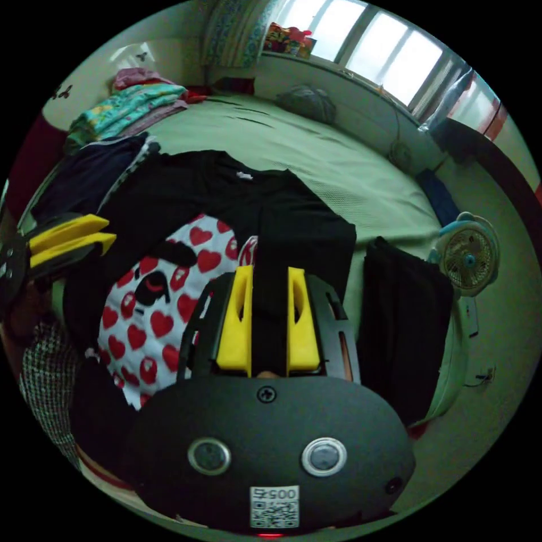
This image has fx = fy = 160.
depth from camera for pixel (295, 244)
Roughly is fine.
27 centimeters.

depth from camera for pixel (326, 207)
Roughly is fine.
35 centimeters.

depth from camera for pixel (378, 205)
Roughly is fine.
43 centimeters.

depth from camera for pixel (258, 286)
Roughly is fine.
24 centimeters.

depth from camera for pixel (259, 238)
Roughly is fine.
26 centimeters.

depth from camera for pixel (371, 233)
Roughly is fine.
33 centimeters.

